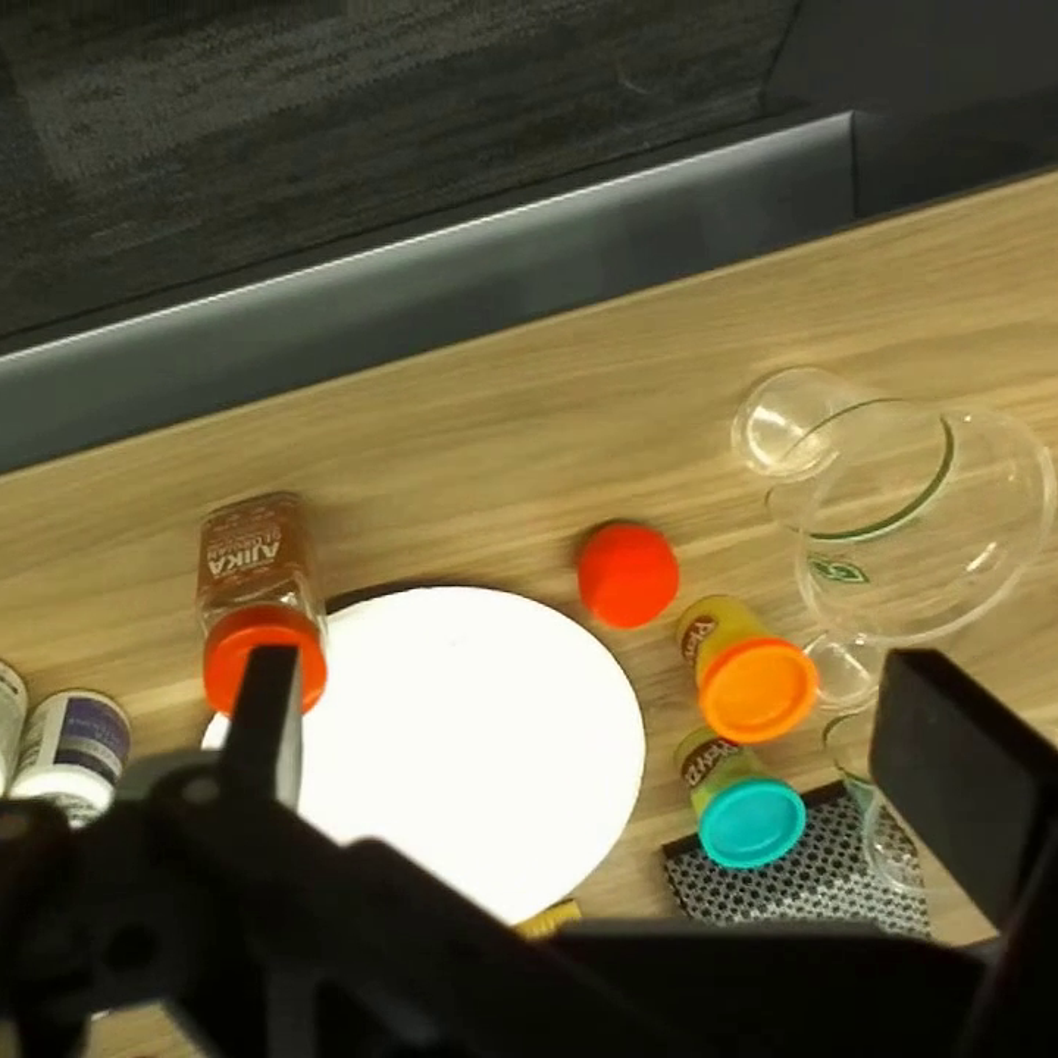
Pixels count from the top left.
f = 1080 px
Between the wood-grain tabletop at (473, 441) and the orange-lid Play-Doh tub at (750, 681), the distance is 16.1 cm.
Between the white plate at (473, 735) and the teal-lid Play-Doh tub at (750, 820), the distance is 13.6 cm.
The camera's distance to the wood-grain tabletop at (473, 441) comes out to 46.3 cm.
Side to side, the width of the red-orange ball at (626, 575) is about 4.3 cm.
